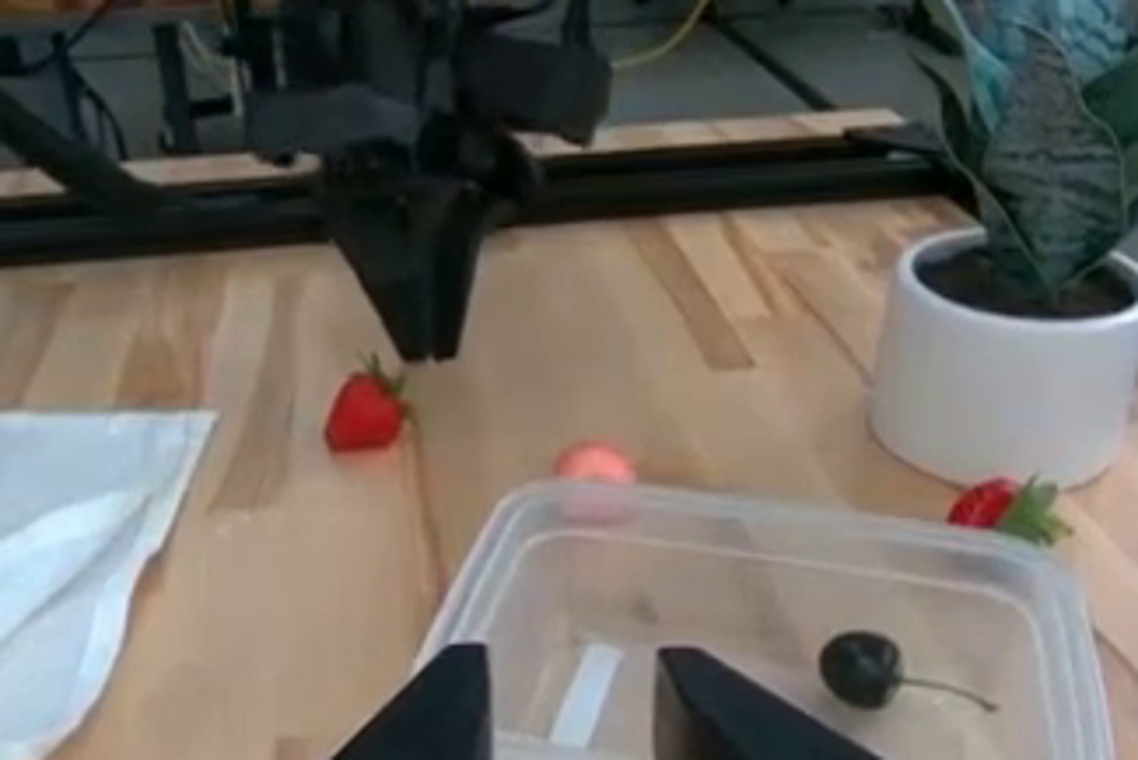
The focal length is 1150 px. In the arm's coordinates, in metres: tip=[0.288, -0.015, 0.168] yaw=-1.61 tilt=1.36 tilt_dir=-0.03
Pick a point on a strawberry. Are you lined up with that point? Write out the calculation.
Strawberry: at (369, 415)
Spot straight below the gripper: below the image
Error right in the image ~ -0.071 m
Error up in the image ~ 0.353 m
Image right, in the arm's axes = (cos(yaw), sin(yaw)) = (cos(-1.61), sin(-1.61)) = (-0.039, -0.999)
Image up, in the arm's axes = (-sin(yaw), cos(yaw)) = (0.999, -0.039)
Move = error right * image right + error up * image up = -0.071 * (-0.039, -0.999) + 0.353 * (0.999, -0.039) = (0.355, 0.057) m
Goal = tip + move = (0.288, -0.015) + (0.355, 0.057) = (0.643, 0.042) m
Distance to move = sqrt(0.355**2 + 0.057**2) = 0.360 m
Lined up (within 0.02 m)? 0.360 >= 0.02, so no
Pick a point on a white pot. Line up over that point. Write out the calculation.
White pot: at (999, 387)
Spot straight below the gripper: below the image
Error right in the image ~ 0.177 m
Error up in the image ~ 0.306 m
Image right, in the arm's axes = (cos(yaw), sin(yaw)) = (cos(-1.61), sin(-1.61)) = (-0.039, -0.999)
Image up, in the arm's axes = (-sin(yaw), cos(yaw)) = (0.999, -0.039)
Move = error right * image right + error up * image up = 0.177 * (-0.039, -0.999) + 0.306 * (0.999, -0.039) = (0.299, -0.189) m
Goal = tip + move = (0.288, -0.015) + (0.299, -0.189) = (0.587, -0.204) m
Distance to move = sqrt(0.299**2 + (-0.189)**2) = 0.354 m
Lined up already (within 0.02 m)? 0.354 >= 0.02, so no
